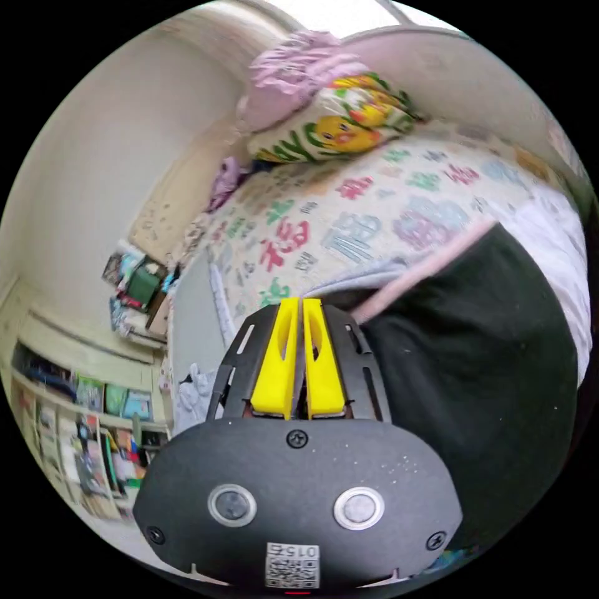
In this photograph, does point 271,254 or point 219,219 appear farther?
point 219,219

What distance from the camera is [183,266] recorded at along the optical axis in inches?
49.00

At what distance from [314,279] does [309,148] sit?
24.10 inches

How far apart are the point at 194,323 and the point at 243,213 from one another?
0.67 meters

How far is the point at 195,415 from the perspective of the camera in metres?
0.47

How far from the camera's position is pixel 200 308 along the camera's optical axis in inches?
29.27

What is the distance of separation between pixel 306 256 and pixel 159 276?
1.82m

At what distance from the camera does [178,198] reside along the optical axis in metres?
1.28

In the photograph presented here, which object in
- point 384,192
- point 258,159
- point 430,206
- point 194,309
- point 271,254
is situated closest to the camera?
point 430,206

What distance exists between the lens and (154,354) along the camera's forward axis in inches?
80.98

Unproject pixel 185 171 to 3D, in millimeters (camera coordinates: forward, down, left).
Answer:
(1159, -1246, 1082)

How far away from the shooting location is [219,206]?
51.47 inches

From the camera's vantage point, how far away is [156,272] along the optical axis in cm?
145.6

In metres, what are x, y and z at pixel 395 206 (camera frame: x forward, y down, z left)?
(0.381, -0.255, -0.249)

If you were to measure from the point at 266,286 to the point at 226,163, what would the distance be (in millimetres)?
1372

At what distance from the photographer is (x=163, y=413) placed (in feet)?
5.15

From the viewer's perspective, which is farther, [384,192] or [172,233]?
[172,233]

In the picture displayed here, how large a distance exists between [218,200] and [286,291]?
136.7 cm

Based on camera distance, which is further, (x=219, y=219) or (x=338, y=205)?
(x=219, y=219)

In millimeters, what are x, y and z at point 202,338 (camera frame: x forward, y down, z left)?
(634, 136, 394)

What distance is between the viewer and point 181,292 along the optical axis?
3.377 ft

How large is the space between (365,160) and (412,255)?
507mm

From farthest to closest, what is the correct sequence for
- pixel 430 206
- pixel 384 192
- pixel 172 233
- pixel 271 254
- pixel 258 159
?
pixel 172 233 > pixel 258 159 > pixel 271 254 > pixel 384 192 > pixel 430 206
